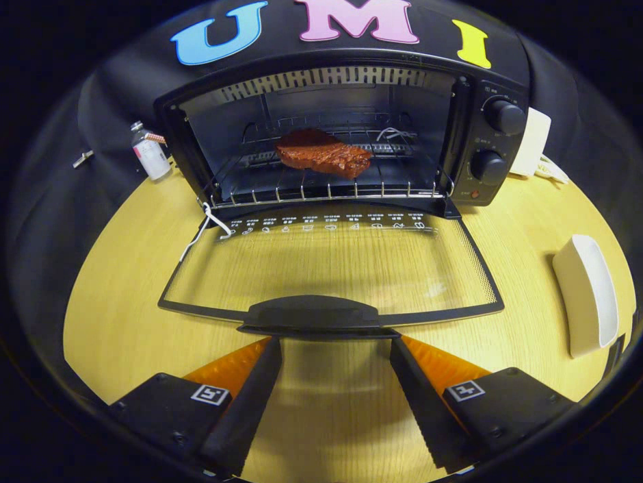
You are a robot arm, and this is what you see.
**Guess how far the black toaster oven @ (490, 142) is from the lens. I need it in centimetres.**
13.7 cm.

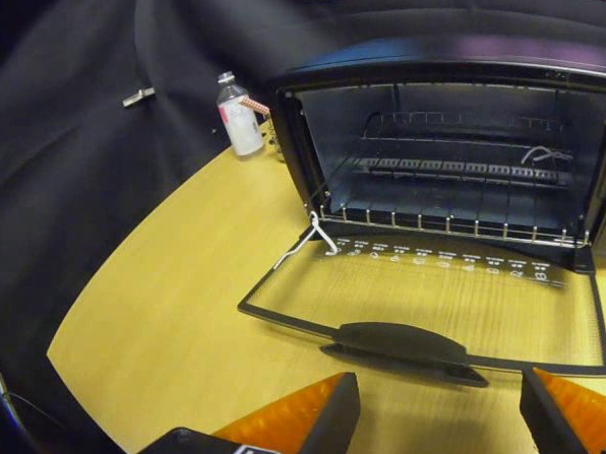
**Guess how far point (345, 195) is from the lens. I need it in centimetres.**
34.0 cm.

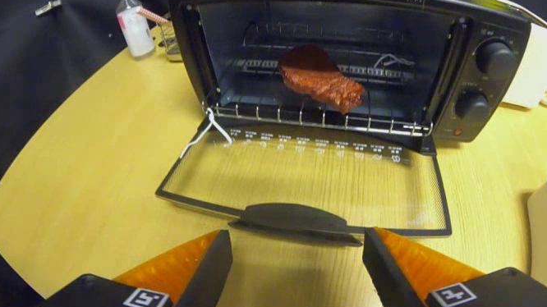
**Guess how far the pale wooden table @ (89, 180) is from the lens. I need it in centimetres.**
29.4 cm.

